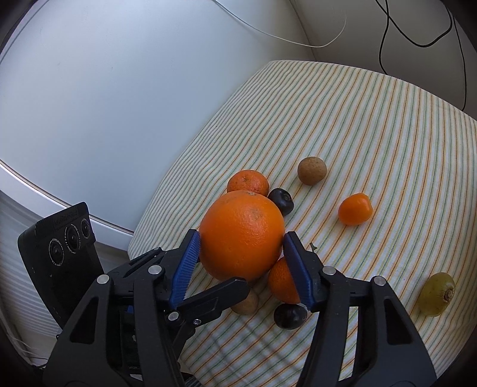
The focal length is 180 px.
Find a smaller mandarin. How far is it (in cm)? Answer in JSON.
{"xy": [249, 182], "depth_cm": 15.5}
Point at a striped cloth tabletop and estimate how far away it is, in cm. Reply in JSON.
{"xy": [373, 134], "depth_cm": 13.6}
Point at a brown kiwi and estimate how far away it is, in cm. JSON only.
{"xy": [311, 170], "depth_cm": 13.8}
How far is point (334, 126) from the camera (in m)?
0.162
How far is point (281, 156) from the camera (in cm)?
18.1
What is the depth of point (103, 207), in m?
0.236
